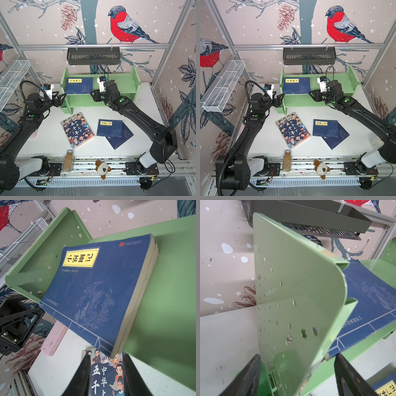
Prompt: What side-to-side motion aligns the claw with the red seal at <121, 244>?
Response: 0.022 m right

Prompt: Along the tool's pointing axis, how far past the tip is the red seal at <121, 244>?
Response: 0.094 m

